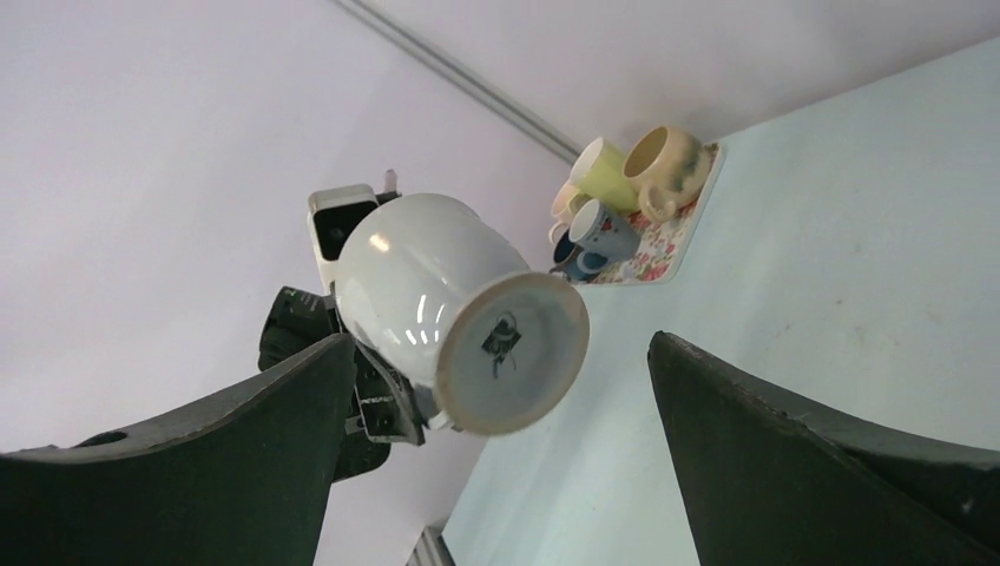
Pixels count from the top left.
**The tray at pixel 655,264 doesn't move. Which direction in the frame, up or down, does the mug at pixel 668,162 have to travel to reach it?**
Down.

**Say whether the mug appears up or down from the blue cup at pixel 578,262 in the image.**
Up.

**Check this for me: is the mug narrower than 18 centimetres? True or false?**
True.

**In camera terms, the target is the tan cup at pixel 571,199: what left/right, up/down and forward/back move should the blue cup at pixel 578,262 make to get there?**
0.8 centimetres to the left; 9.8 centimetres up; 2.2 centimetres forward.

